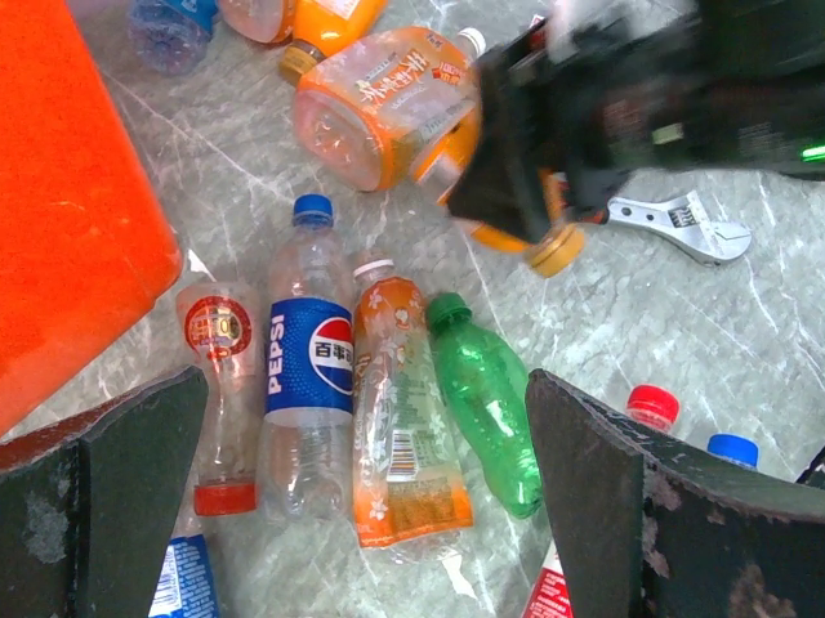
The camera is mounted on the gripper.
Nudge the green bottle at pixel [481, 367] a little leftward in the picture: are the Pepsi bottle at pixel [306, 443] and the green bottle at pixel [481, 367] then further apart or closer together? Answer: closer together
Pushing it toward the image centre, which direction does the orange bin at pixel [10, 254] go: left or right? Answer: right
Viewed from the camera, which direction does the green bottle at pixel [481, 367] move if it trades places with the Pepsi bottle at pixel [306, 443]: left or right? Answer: left
